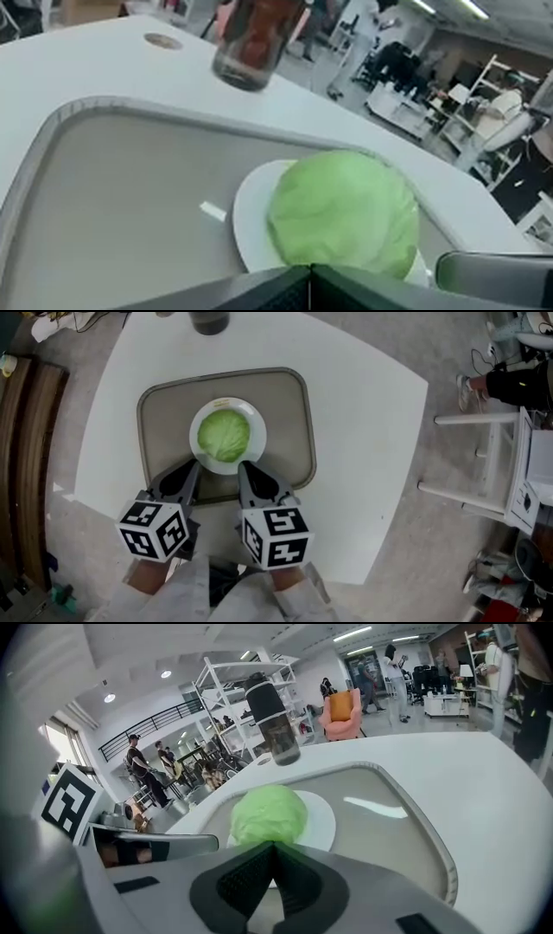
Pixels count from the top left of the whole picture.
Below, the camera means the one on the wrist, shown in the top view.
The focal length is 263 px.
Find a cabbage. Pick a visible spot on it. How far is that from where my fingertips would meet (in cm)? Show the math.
Where the fingertips would meet: at (327, 255), depth ≈ 11.0 cm
Cabbage: at (344, 215), depth ≈ 12.5 cm
Ahead = object depth − fingertip depth = 12.5 − 11.0 = 1.5 cm
Right of the fingertips ≈ 0.9 cm
Down from the fingertips ≈ -1.3 cm
Distance = √(ahead² + right² + down²) = √(1.5² + 0.9² + (-1.3)²) = 2.2 cm
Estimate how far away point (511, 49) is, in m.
4.222
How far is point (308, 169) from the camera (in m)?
0.147
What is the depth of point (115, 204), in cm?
12.4
